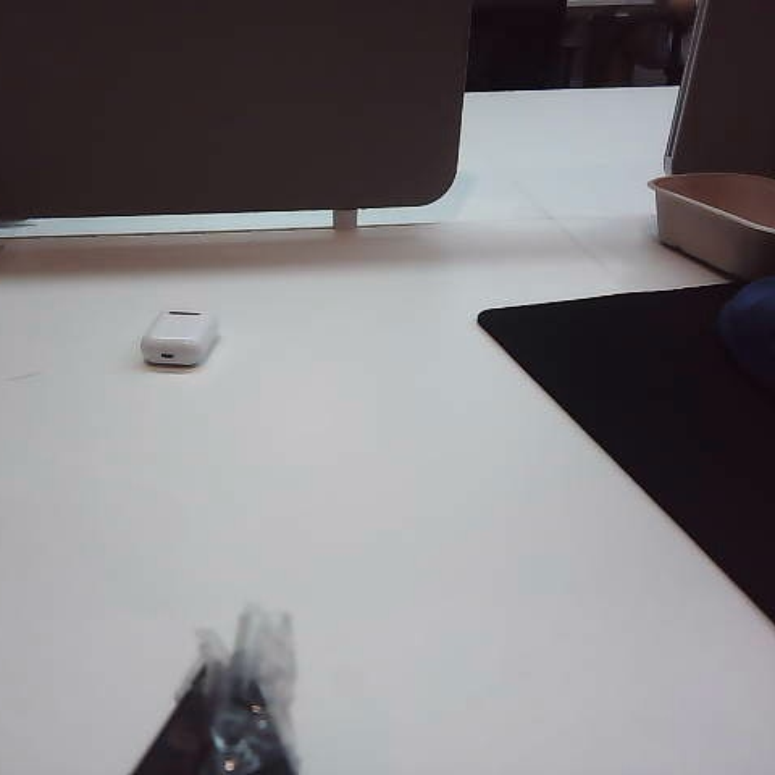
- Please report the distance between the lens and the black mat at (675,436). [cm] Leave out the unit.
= 39.5
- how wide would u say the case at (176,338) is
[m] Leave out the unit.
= 0.053
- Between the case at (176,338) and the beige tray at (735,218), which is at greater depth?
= beige tray
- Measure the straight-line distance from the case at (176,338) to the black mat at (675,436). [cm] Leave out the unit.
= 29.6
